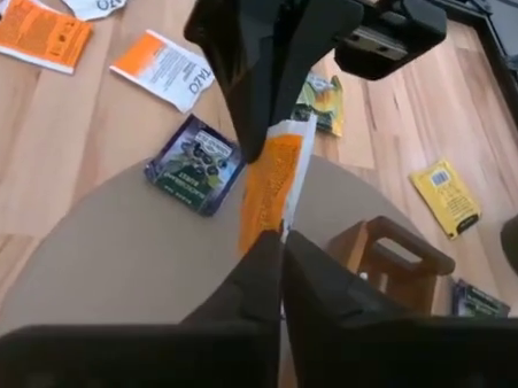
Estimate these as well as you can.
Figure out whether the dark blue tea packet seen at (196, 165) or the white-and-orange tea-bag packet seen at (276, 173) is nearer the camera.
The white-and-orange tea-bag packet.
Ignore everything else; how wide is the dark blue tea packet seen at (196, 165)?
6.2 cm.
